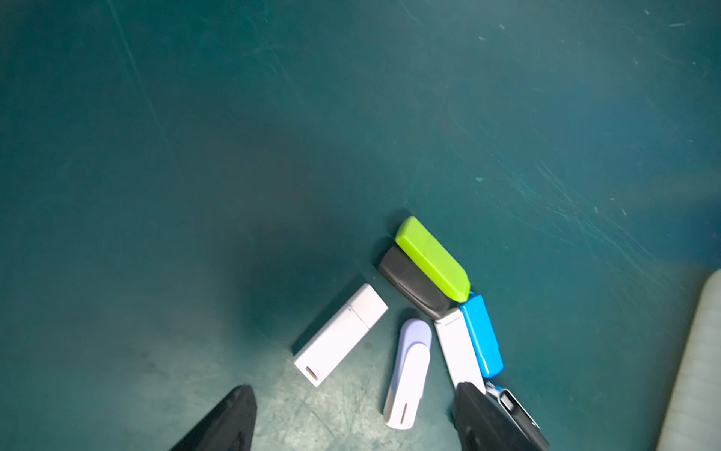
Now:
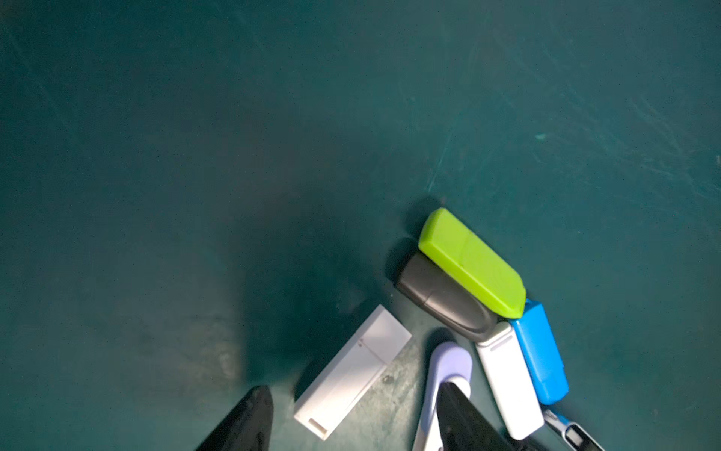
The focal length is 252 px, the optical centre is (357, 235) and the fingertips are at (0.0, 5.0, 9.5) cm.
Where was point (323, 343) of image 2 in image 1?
[321, 308]
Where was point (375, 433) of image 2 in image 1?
[355, 392]
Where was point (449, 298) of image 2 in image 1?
[415, 281]
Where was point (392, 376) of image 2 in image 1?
[370, 343]
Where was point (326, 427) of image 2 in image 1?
[318, 376]
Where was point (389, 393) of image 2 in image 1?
[368, 358]
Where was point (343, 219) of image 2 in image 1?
[343, 217]
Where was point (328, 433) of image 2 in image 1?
[319, 381]
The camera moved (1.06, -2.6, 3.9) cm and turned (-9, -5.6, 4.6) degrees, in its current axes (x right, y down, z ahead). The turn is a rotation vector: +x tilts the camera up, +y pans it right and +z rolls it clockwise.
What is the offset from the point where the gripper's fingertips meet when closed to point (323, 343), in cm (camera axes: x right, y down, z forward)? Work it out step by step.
Same point in image 1: (321, 308)
Lens distortion: small
Corrected for the turn = (321, 308) rotated by (9, 5.6, -4.6) degrees = (351, 268)
Shift in y = 268 - 343 = -75 px
Pixels from centre = 268 - 235 = 33 px
Depth = (focal length * move down - pixels from centre * move ahead) / shift = (252 * (-2.6) - 33 * 3.9) / (-75) = (-655.2 - 128.7) / (-75) = -783.9 / (-75) = 10.5 cm
Right of the camera ~ -1.4 cm
Down from the camera ~ 4.2 cm
Offset = (right, down, depth) - fingertips = (-1.4, 4.2, 10.5) - (0.0, 5.0, 9.5) = (-1.4, -0.8, 1.0) cm
Is that point where the fingertips would close? maybe
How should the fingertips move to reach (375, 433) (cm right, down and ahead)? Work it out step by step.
Same point in image 1: (355, 392)
Lens distortion: small
Corrected for the turn = (355, 392) rotated by (9, 5.6, -4.6) degrees = (389, 341)
Shift in y = 341 - 433 = -92 px
Pixels from centre = 341 - 235 = 106 px
Depth = (focal length * move down - pixels from centre * move ahead) / shift = (252 * (-2.6) - 106 * 3.9) / (-92) = (-655.2 - 413.4) / (-92) = -1068.6 / (-92) = 11.6 cm
Right of the camera ~ 0.8 cm
Down from the camera ~ 8.5 cm
Offset = (right, down, depth) - fingertips = (0.8, 8.5, 11.6) - (0.0, 5.0, 9.5) = (0.8, 3.5, 2.1) cm
Is that point where the fingertips would close? no
